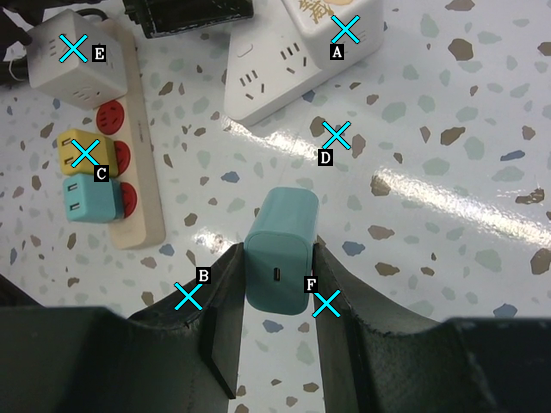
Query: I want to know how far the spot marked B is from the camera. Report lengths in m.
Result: 0.088 metres.
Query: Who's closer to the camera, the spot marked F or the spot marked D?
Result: The spot marked F.
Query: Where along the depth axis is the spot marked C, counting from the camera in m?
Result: 0.305 metres.
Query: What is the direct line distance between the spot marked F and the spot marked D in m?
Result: 0.226 metres.
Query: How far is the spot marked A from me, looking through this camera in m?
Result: 0.221 metres.
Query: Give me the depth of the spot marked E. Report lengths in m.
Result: 0.291 metres.
